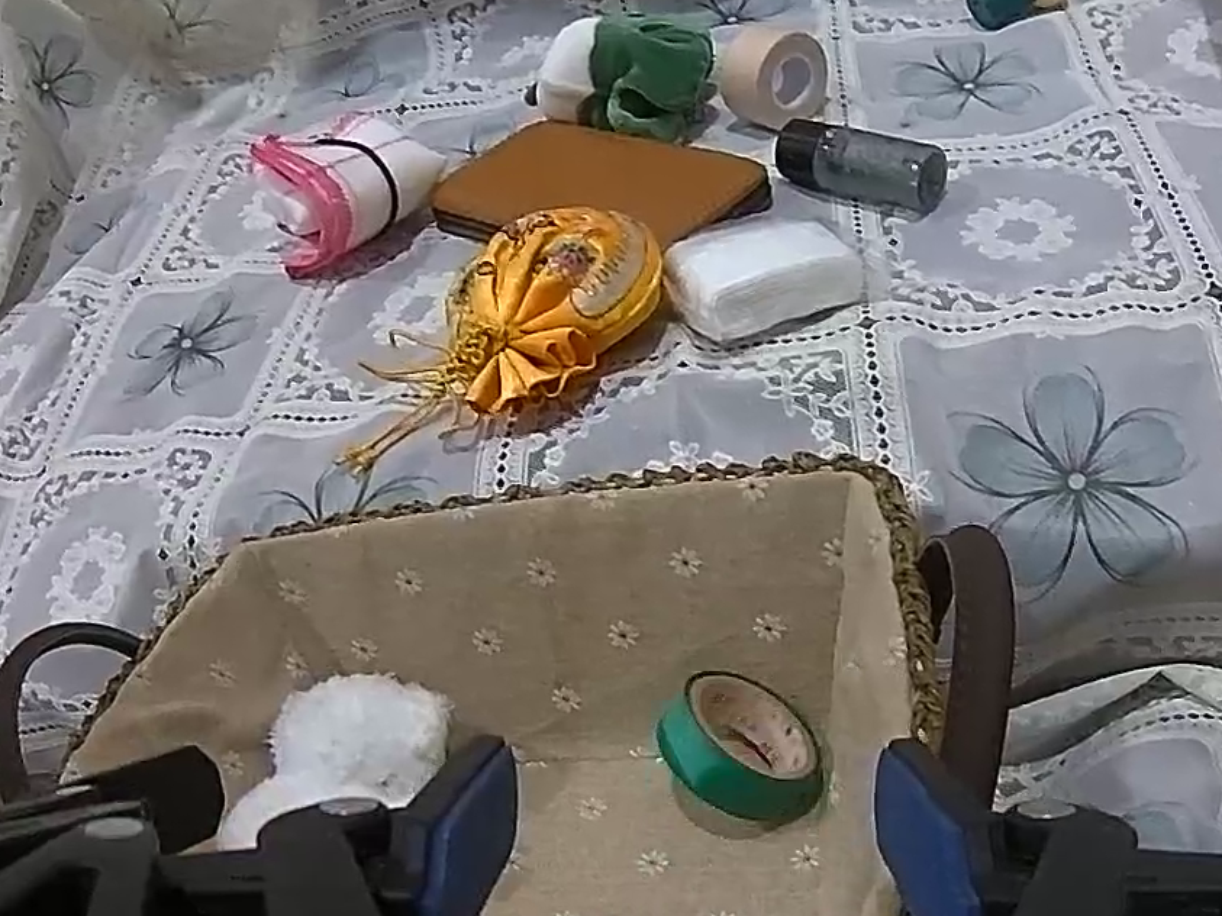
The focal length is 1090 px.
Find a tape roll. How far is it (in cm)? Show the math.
Position in the image: (734, 741)
Endpoints: (677, 698), (810, 805)
Span in the image = sqrt((810 - 677)**2 + (805 - 698)**2) = 171 px
True span ~ 5.1 cm
Distance from the camera = focal length * true span / span in the image = 1090 * 5.1 / 171 = 32.5 cm
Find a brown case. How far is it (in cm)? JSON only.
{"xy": [677, 192], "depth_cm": 42.3}
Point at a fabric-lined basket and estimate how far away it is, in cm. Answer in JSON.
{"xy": [645, 910], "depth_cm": 30.0}
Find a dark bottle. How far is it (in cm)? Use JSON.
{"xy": [831, 158], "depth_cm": 42.0}
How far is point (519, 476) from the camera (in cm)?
34.8
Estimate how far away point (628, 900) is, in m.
0.30
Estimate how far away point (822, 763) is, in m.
0.32
